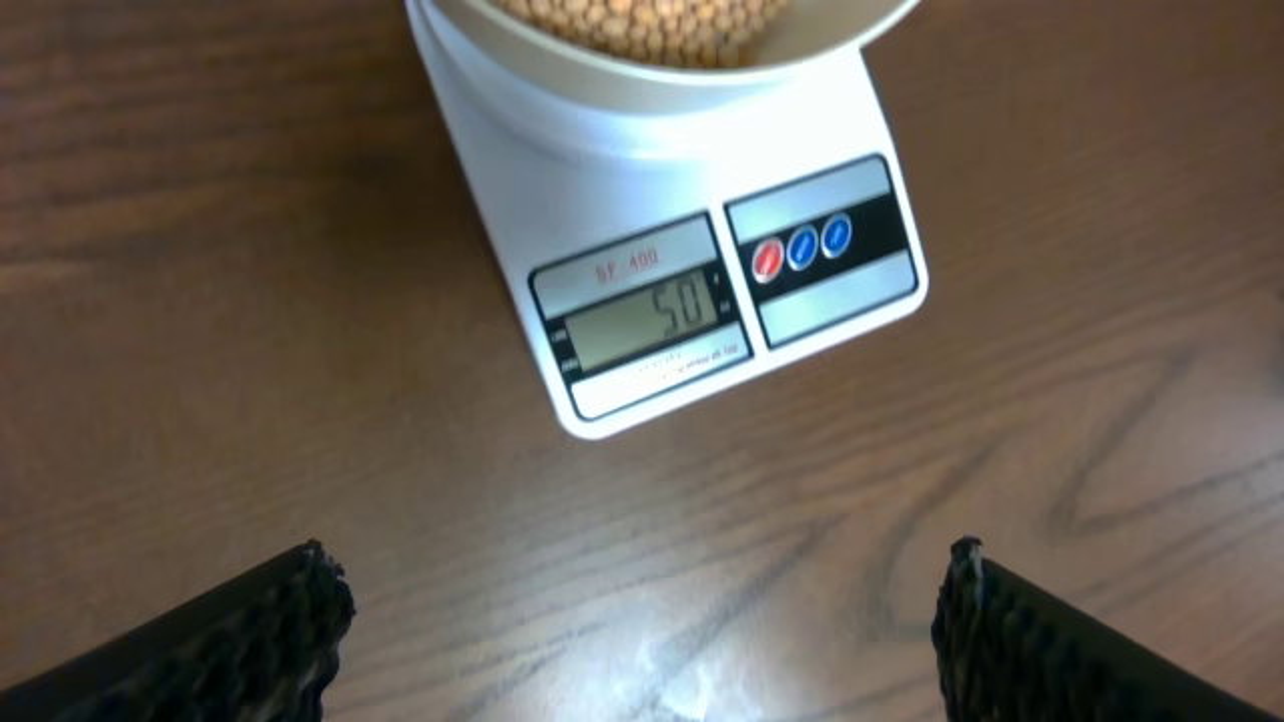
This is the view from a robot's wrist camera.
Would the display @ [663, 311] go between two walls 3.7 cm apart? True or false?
True
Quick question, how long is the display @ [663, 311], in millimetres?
It comes to about 50 mm.
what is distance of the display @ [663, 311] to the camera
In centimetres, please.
Its depth is about 23 cm.
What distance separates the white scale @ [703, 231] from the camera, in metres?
That's 0.23 m.
